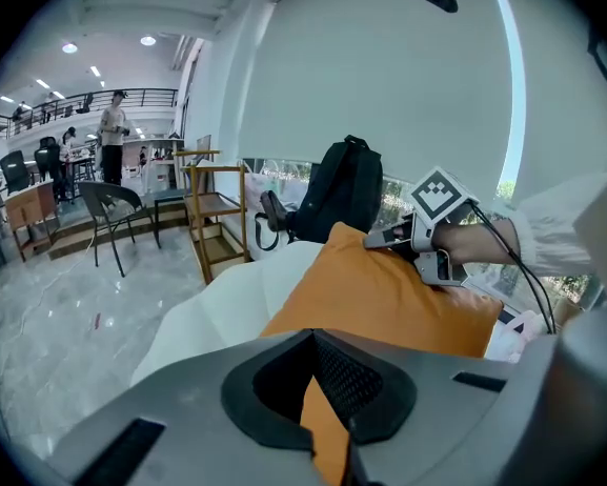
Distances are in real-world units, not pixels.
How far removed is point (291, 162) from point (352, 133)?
0.49 meters

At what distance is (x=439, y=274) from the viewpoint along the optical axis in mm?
179

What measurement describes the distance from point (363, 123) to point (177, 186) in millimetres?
2475

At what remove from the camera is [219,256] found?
3.617 ft

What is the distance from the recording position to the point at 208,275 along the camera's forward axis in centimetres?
79.7

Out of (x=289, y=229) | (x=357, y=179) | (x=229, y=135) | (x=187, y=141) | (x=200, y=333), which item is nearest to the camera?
(x=200, y=333)

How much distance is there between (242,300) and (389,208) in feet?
2.96

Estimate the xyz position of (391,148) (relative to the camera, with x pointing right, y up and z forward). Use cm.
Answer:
(34.8, 38.2, 53.9)

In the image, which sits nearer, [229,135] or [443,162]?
[443,162]

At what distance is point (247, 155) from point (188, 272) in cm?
98.5

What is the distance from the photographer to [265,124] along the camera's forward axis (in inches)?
38.11

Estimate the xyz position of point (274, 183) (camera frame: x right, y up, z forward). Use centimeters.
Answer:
(-17.3, 35.0, 90.4)

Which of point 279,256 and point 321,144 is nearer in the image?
point 279,256

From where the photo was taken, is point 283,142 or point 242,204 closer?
point 242,204

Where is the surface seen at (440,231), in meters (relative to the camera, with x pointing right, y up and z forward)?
(0.183, 0.017, 0.174)

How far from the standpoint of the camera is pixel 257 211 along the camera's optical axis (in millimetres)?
975

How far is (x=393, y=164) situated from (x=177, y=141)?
2.57m

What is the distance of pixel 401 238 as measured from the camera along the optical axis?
0.23 meters

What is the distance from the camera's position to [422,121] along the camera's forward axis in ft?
1.41

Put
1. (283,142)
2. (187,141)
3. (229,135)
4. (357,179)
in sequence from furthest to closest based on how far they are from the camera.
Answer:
(187,141) → (229,135) → (283,142) → (357,179)

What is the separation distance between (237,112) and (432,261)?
1641 millimetres

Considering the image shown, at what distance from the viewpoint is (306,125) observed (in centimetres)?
76.6

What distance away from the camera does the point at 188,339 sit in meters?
0.37
